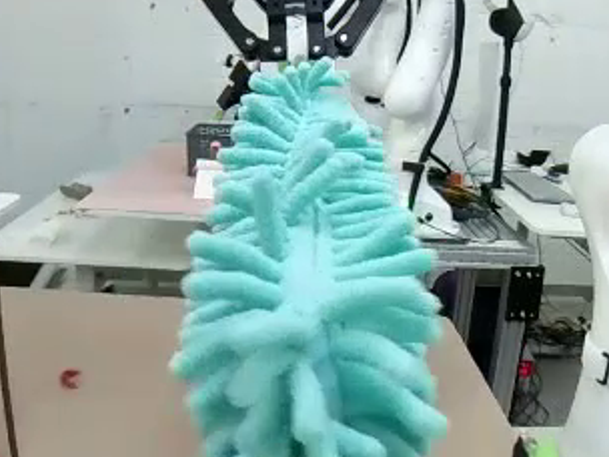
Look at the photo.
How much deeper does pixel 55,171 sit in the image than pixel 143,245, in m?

1.40 metres

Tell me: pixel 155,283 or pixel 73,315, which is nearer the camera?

pixel 73,315

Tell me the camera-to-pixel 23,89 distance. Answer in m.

3.22 metres

